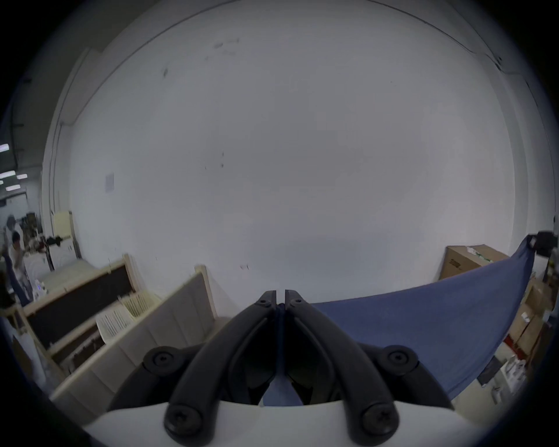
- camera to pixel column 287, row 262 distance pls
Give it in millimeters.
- 850 millimeters
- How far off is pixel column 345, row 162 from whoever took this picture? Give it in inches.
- 27.8 inches
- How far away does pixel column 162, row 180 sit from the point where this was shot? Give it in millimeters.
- 849 millimeters
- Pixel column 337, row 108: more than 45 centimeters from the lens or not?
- yes
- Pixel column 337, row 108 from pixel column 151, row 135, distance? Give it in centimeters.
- 115.7 centimeters
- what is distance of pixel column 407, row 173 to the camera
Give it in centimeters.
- 65.4 centimeters
